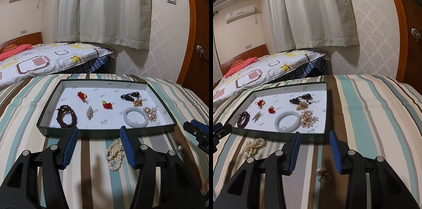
1. Note to self: check how much farther point column 151, row 130 is from the camera than point column 75, row 178. Answer in inches. Roughly is fine.
3 inches
2. What depth does the camera see the bed near column 27, row 63 at, in inches? Roughly is fine.
20 inches
3. I'm trying to tell which is farther from the camera, point column 88, row 37 or the dark green tray near column 106, row 133.
point column 88, row 37
